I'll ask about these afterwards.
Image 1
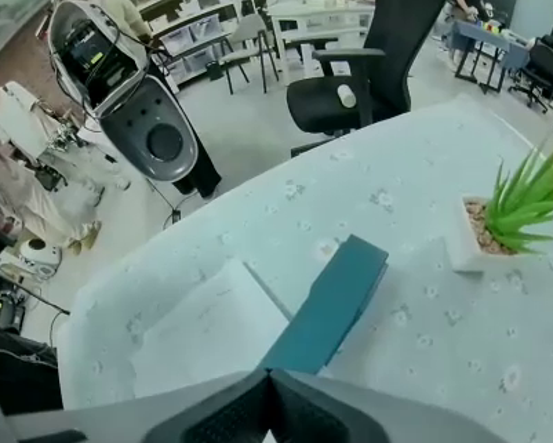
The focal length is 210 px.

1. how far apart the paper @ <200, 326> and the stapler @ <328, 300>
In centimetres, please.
12.0
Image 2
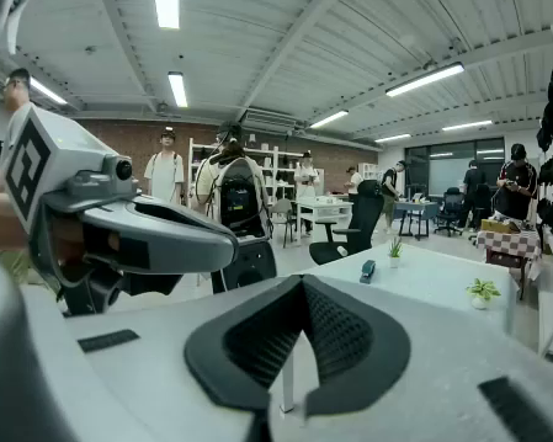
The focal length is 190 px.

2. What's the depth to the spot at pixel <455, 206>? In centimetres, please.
320.5
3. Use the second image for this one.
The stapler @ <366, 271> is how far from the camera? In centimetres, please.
59.9
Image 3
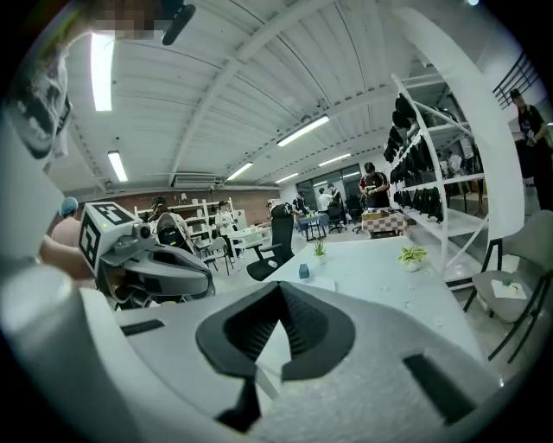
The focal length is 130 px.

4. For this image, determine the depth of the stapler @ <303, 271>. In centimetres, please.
42.2
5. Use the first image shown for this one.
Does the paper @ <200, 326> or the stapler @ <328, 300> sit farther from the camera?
paper
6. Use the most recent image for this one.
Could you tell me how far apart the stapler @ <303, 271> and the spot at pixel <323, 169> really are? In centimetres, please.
554.3
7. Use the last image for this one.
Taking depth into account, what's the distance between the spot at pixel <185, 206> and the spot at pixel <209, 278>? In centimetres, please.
425.7
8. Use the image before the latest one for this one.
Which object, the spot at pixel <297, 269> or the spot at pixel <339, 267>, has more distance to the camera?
spot at pixel <297, 269>
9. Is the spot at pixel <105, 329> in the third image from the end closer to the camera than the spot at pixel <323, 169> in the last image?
Yes.
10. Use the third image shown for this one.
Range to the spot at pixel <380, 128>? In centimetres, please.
282.8
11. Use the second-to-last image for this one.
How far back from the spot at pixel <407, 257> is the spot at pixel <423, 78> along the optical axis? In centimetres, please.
71.1
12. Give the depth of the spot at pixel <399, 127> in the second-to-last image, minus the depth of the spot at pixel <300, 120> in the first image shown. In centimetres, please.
291.6
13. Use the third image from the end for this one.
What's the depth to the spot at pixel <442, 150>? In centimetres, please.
22.3
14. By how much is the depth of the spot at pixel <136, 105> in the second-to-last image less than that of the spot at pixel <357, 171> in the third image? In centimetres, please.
127.8
